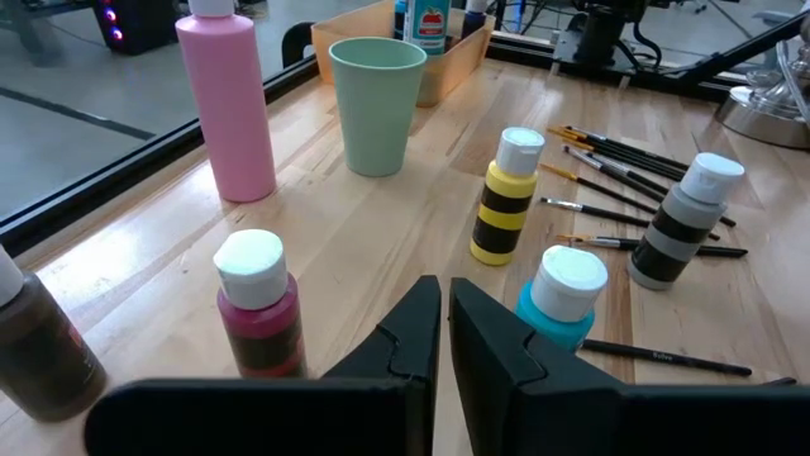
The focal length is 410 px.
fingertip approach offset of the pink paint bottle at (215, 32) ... 0.195 metres
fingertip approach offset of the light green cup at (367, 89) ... 0.253 metres
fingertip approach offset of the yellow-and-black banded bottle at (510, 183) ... 0.168 metres
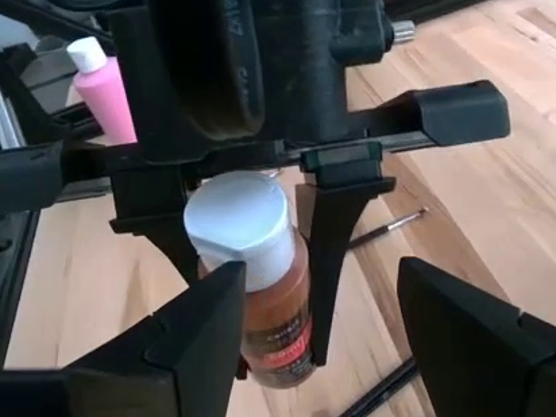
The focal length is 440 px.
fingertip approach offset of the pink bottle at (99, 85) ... 0.316 metres
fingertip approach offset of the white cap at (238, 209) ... 0.006 metres
